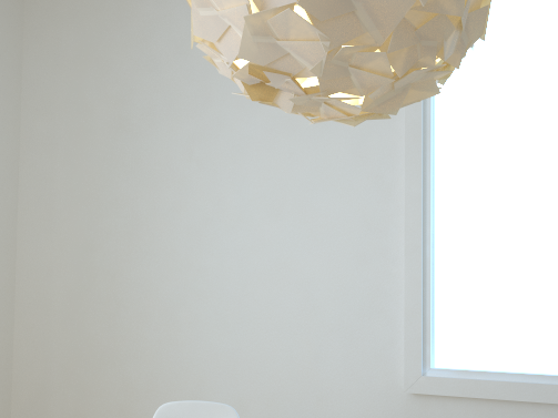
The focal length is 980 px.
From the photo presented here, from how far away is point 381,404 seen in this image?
369cm

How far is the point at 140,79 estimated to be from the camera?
4.27 metres

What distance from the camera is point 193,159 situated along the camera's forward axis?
412 cm

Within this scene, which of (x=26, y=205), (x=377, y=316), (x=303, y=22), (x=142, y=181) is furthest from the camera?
(x=26, y=205)

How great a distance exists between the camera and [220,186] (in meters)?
4.05

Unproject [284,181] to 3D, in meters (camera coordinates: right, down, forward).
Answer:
(0.02, -0.11, 3.93)

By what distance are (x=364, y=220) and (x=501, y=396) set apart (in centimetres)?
81

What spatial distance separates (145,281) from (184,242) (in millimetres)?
251

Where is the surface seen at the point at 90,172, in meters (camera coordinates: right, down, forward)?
(-0.85, -0.17, 4.35)

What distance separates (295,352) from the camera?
3850 mm

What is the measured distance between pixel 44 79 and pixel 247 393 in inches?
69.1

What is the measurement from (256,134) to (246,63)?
6.98 ft

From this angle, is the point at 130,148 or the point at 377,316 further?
the point at 130,148

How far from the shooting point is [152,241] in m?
4.17

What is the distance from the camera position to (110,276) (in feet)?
14.0

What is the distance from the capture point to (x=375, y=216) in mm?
3758

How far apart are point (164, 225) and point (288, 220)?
579mm

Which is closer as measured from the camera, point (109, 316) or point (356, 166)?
point (356, 166)

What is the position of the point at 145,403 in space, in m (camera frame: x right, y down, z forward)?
(-0.56, 0.82, 4.12)

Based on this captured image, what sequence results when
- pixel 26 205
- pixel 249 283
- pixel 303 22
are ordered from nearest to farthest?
pixel 303 22 → pixel 249 283 → pixel 26 205

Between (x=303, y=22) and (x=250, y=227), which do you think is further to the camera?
(x=250, y=227)

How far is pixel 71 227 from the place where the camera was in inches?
172

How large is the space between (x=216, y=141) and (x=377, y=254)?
84cm
